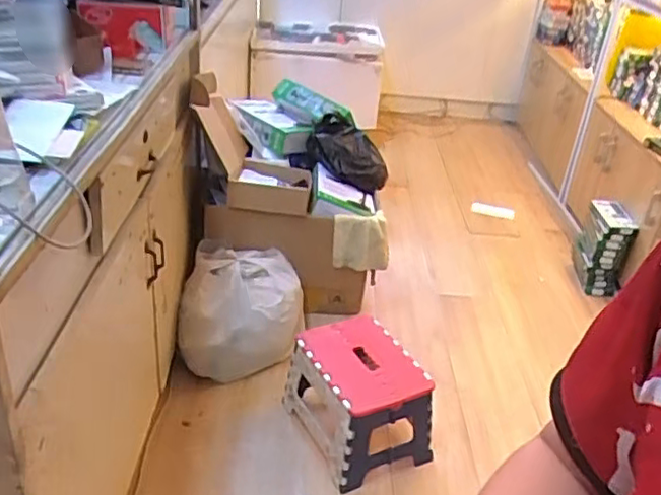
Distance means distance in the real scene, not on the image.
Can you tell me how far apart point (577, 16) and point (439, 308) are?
146.2 cm

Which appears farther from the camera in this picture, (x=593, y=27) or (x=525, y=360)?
(x=593, y=27)

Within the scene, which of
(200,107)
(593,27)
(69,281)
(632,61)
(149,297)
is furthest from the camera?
(593,27)

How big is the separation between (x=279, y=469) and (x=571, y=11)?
7.264 feet

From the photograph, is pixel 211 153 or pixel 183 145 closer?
pixel 183 145

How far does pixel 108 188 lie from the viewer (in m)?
0.981

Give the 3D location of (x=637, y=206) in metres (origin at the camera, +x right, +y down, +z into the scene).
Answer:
(0.973, -0.130, 2.028)

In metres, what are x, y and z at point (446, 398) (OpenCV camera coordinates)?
(0.279, 0.363, 1.552)

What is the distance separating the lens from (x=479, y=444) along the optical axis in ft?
5.070

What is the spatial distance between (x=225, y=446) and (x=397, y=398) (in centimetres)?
40.2

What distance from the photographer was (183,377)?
153.0cm

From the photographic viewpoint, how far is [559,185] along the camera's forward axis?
2.437 metres

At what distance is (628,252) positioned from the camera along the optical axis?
6.235 ft

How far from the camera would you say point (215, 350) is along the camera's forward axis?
1494 millimetres

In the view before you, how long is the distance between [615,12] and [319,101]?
114.1 centimetres

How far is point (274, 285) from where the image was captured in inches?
63.05

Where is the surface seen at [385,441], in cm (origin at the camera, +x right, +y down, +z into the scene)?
(11.3, 40.1, 133.0)

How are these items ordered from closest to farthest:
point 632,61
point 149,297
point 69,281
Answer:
point 69,281 → point 149,297 → point 632,61

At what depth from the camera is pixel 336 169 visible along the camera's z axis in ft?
5.912

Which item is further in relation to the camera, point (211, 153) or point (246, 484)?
point (211, 153)

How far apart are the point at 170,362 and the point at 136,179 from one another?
561 millimetres

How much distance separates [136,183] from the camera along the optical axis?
3.850 ft

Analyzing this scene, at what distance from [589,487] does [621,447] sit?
0.153ft
